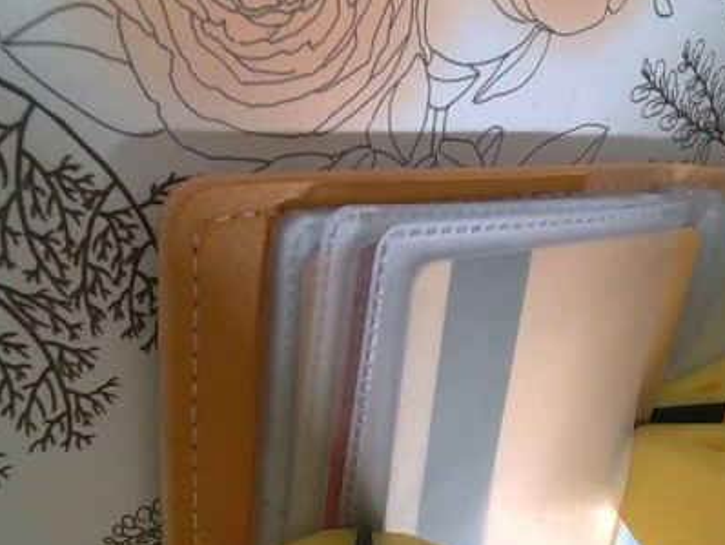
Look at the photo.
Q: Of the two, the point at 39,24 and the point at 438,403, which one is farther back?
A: the point at 438,403
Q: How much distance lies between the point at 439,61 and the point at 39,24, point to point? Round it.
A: 2 in
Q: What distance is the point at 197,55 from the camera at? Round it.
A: 3 in
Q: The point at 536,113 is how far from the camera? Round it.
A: 4 in
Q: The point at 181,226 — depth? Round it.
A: 3 in
